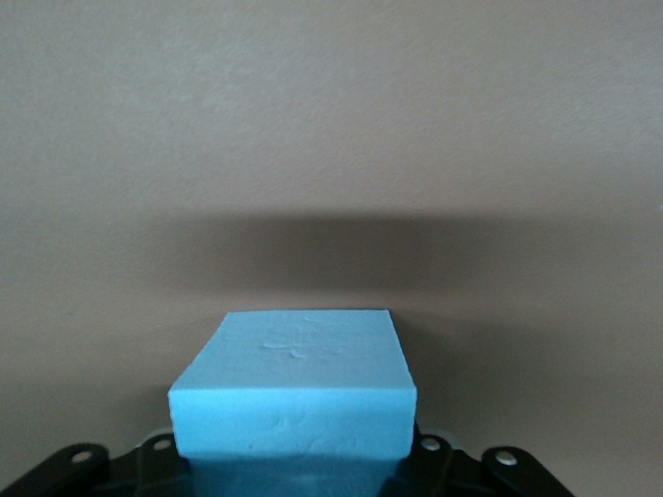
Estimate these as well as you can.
What is the depth value of the blue block?
3.9 inches

How wide is the blue block where the fingers would close on it?
2.3 inches

